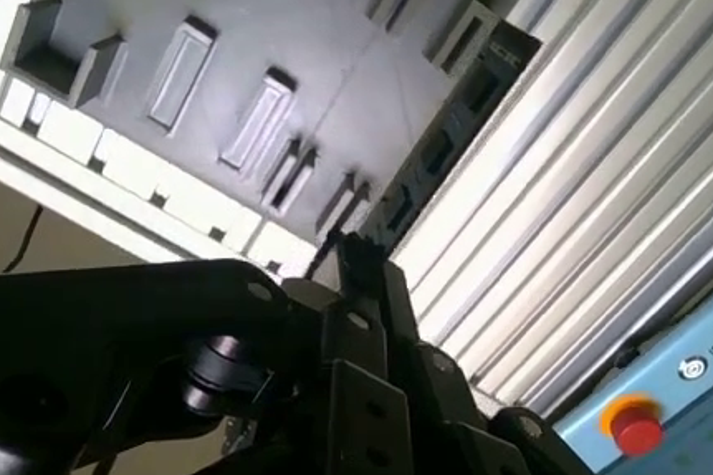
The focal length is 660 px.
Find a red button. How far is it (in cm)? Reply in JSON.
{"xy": [636, 429], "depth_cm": 39.2}
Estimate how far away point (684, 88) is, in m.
0.35
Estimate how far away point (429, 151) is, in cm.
16.1
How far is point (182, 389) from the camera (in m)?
0.10
